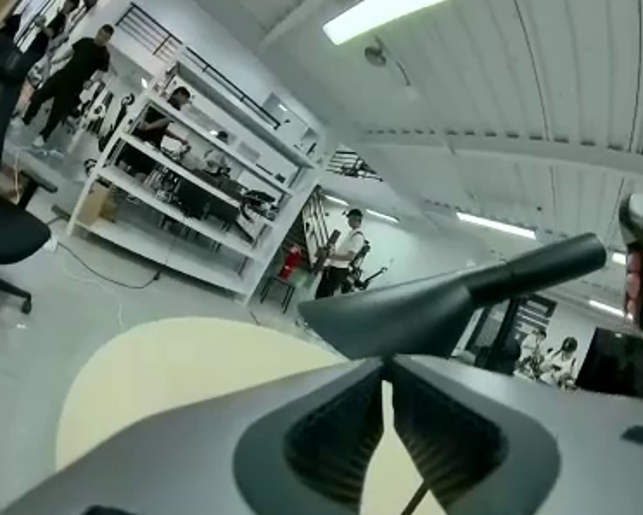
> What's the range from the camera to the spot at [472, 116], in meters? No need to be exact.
approximately 2.1 m
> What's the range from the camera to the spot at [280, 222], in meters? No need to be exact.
approximately 3.4 m
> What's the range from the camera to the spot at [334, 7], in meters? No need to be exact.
approximately 1.8 m
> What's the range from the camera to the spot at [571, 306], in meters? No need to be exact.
approximately 4.2 m
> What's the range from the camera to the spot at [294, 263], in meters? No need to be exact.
approximately 3.7 m
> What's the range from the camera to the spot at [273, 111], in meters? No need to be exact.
approximately 8.2 m
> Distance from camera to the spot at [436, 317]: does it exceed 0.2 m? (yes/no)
no
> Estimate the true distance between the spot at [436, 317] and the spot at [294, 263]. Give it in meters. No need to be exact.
approximately 3.5 m
